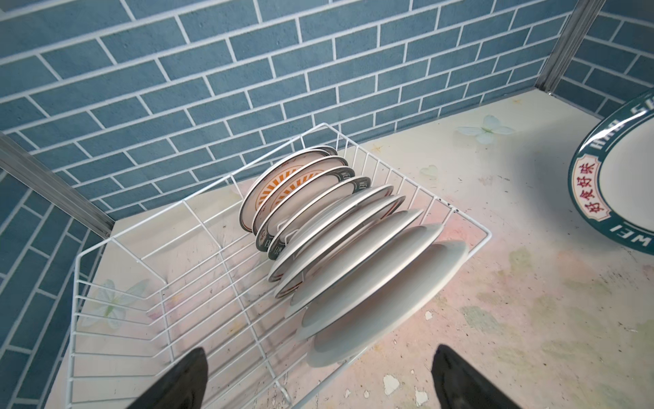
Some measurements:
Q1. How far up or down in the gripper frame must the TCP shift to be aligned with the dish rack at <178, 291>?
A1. It's 19.4 centimetres down.

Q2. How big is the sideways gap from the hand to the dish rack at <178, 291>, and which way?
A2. It comes to 24.3 centimetres to the left.

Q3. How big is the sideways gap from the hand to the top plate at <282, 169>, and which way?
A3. It comes to 4.3 centimetres to the left.

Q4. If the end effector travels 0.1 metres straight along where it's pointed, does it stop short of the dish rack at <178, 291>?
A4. Yes.

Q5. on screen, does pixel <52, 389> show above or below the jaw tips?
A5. In the photo, pixel <52, 389> is below the jaw tips.

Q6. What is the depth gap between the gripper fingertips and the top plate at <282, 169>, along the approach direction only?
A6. About 24.1 centimetres, forward only.

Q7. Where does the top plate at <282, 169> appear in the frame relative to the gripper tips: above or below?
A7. The top plate at <282, 169> appears above the gripper tips in the frame.

